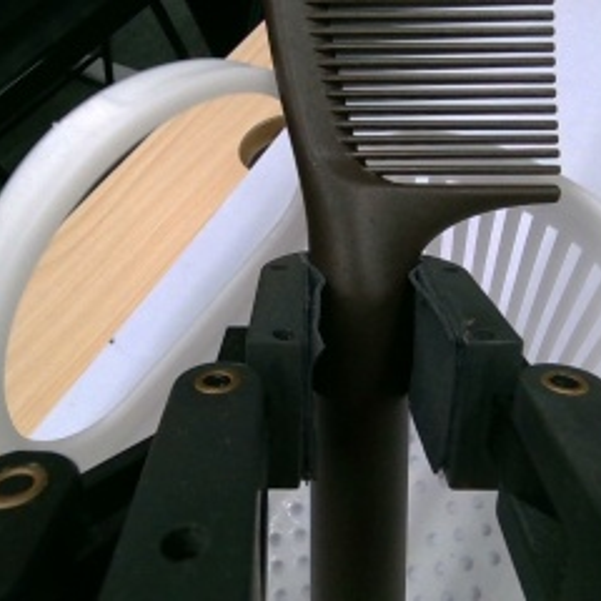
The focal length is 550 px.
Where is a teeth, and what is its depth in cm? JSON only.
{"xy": [439, 78], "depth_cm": 10.0}
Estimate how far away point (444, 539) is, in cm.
16.7
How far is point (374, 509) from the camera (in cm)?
10.2
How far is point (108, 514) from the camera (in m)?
0.068
